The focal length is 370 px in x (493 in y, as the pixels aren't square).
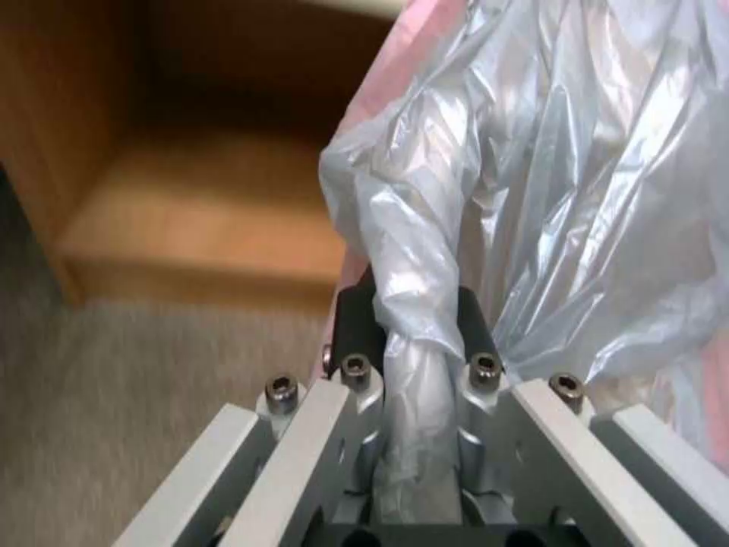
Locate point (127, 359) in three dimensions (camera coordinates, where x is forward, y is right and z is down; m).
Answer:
(0.389, -0.248, 0.068)

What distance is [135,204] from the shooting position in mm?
412

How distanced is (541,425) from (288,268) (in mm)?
349

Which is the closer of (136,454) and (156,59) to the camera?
(136,454)

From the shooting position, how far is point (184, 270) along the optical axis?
39.3 cm

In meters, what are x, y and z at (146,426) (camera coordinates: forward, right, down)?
(0.359, -0.211, 0.112)

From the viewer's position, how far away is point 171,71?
1.780 feet

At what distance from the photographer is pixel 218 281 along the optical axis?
1.329 feet

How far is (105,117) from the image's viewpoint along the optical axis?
16.94 inches

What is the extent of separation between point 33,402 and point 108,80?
27.2cm

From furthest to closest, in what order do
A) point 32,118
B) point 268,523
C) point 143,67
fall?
point 143,67
point 32,118
point 268,523

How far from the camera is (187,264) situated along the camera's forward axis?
389 mm

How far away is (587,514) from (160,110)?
57.5 cm

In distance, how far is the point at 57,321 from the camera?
396 mm

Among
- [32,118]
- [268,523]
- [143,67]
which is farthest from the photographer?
[143,67]

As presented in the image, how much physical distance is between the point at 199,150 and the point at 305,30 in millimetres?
193

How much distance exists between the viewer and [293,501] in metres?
0.064

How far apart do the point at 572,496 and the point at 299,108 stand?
550mm

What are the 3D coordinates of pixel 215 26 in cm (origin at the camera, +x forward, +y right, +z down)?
(51.2, -20.6, -25.5)

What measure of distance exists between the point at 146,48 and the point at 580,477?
609mm

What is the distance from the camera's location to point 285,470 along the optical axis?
0.228ft

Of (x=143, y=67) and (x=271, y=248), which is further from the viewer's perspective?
(x=143, y=67)

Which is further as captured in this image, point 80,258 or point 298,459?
point 80,258
